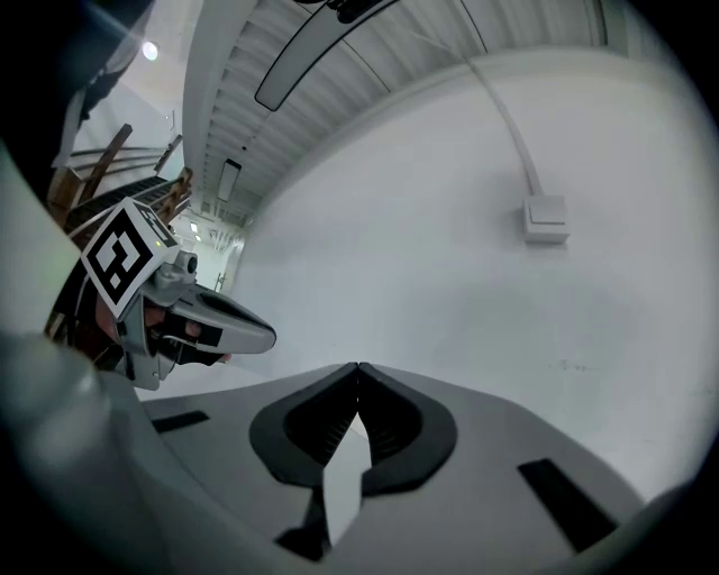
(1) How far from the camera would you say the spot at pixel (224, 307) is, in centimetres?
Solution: It's about 17 cm away.
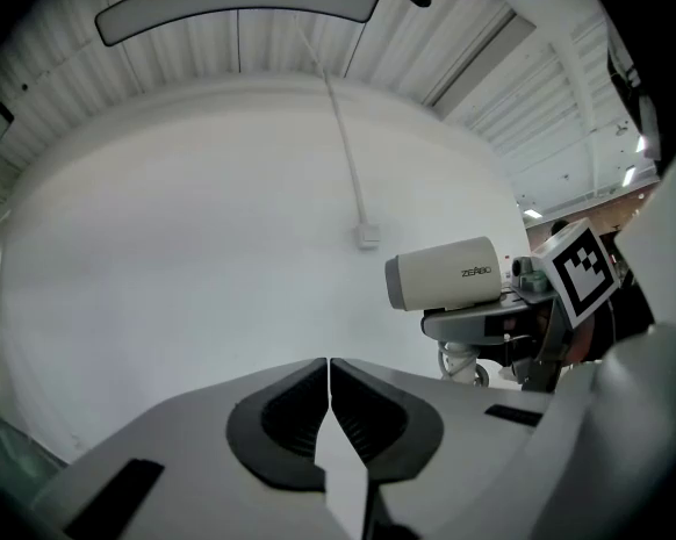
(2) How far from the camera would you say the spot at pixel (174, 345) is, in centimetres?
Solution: It's about 40 cm away.
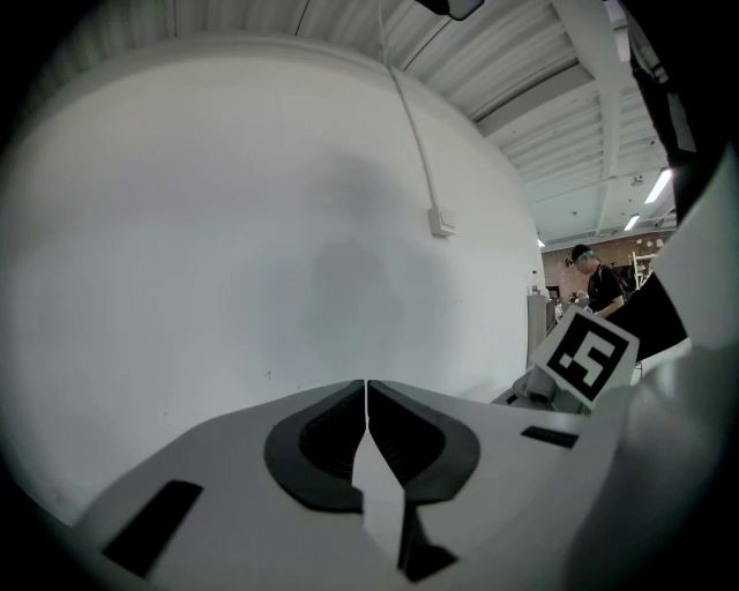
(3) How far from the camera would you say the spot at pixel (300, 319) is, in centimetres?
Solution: It's about 31 cm away.
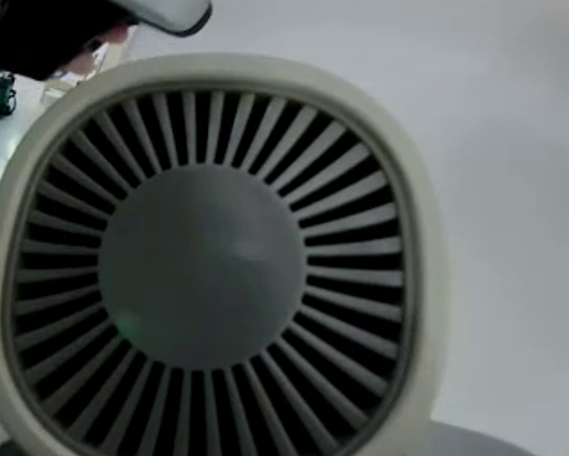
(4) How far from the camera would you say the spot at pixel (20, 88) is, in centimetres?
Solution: It's about 211 cm away.
